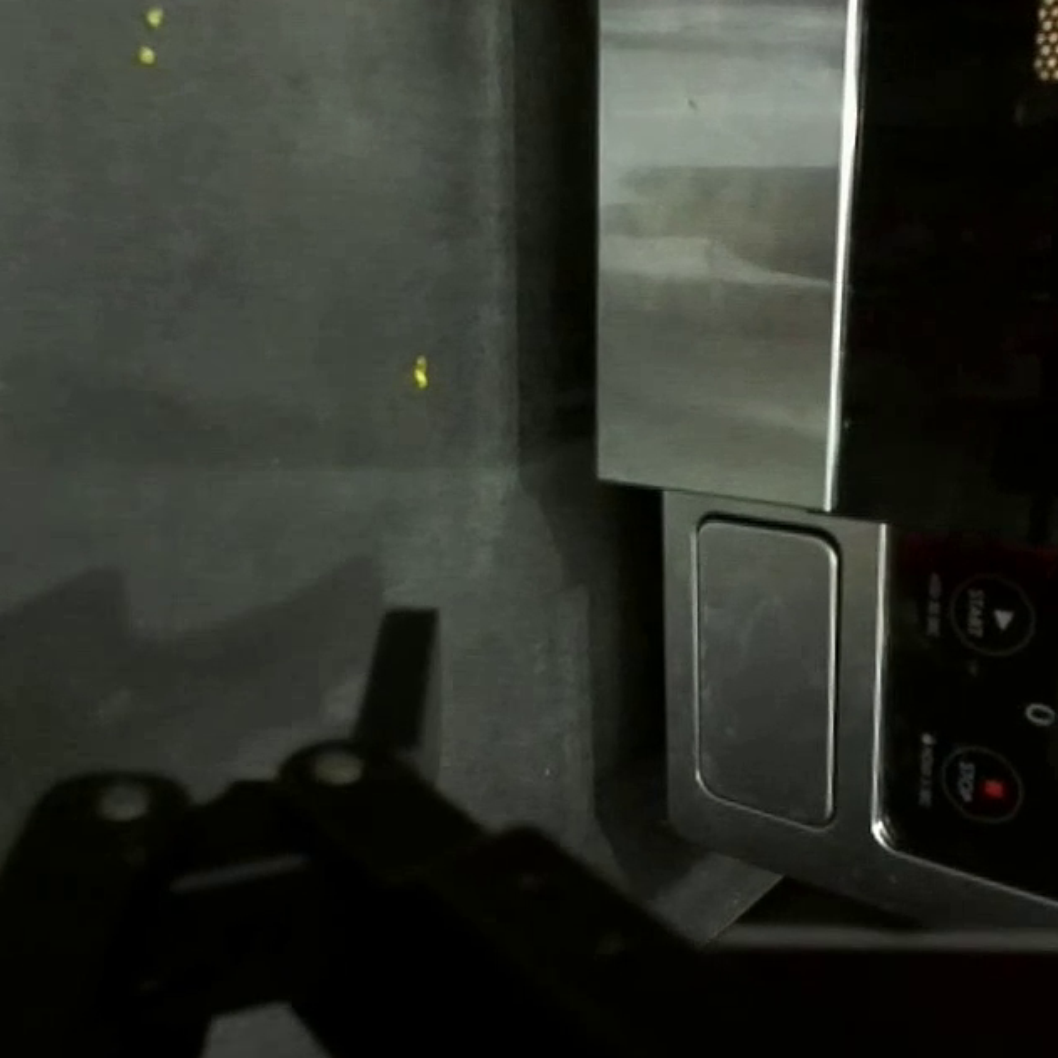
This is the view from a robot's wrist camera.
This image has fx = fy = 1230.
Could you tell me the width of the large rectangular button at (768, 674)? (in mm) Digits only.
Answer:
32
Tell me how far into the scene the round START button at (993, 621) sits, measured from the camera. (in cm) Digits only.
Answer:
23.7
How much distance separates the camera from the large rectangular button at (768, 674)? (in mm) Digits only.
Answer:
267
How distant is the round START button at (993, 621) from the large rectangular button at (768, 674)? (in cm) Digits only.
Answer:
5.0
